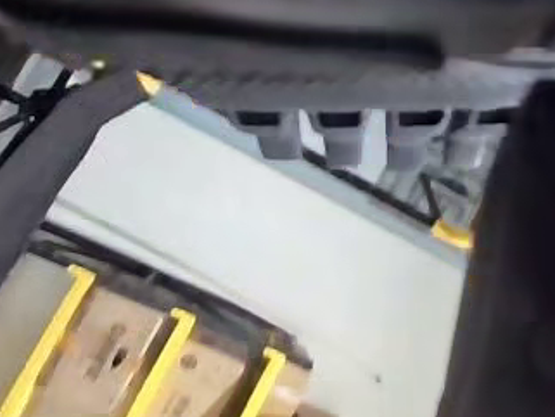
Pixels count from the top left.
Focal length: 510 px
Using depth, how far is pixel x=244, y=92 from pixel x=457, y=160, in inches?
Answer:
2.3 inches
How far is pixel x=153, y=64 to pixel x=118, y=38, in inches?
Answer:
0.2 inches
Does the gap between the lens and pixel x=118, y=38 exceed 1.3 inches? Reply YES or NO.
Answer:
YES
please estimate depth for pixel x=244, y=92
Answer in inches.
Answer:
2.8 inches
